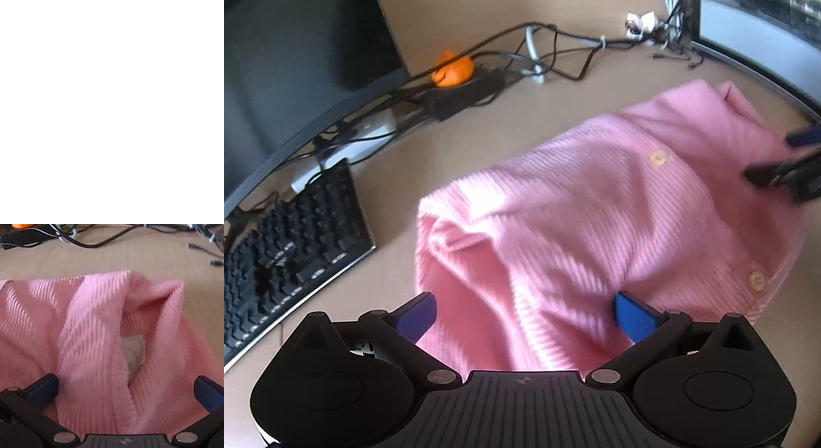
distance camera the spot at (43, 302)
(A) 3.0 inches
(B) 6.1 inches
(B)
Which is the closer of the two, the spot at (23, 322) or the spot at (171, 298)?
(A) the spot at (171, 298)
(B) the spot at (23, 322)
(B)
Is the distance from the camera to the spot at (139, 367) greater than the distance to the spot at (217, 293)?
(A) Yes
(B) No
(B)
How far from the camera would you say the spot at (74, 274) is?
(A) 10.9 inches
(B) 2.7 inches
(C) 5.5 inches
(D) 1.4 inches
(A)
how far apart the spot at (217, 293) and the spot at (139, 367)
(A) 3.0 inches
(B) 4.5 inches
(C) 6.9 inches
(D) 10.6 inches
(C)
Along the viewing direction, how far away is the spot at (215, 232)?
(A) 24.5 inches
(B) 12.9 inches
(B)
